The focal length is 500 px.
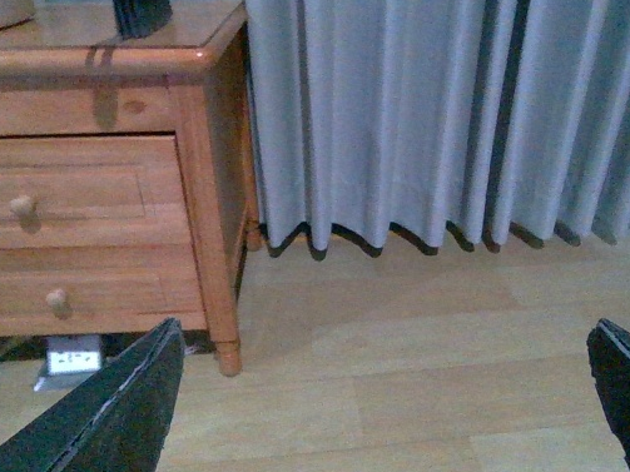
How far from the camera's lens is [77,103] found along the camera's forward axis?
56.9 centimetres

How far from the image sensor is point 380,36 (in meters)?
0.801

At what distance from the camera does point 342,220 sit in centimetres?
101.8

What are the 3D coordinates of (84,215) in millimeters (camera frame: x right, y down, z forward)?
(-287, -25, 634)

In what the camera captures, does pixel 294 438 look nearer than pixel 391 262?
Yes

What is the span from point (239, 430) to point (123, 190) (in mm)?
386

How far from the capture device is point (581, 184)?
3.212 ft

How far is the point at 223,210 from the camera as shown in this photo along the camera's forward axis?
0.675 m

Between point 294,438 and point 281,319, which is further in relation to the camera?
point 281,319

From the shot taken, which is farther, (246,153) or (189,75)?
(246,153)

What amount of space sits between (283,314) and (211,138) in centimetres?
46.4

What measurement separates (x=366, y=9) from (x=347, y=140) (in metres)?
0.229

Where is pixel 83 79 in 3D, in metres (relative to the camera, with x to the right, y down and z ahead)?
(-0.254, -0.172, 0.554)

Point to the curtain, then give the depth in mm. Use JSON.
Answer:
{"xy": [442, 83], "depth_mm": 870}

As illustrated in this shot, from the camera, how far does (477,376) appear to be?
0.825 m

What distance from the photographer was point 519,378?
0.816 metres

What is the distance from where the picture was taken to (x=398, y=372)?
840 mm

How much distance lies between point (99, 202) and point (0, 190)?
0.379ft
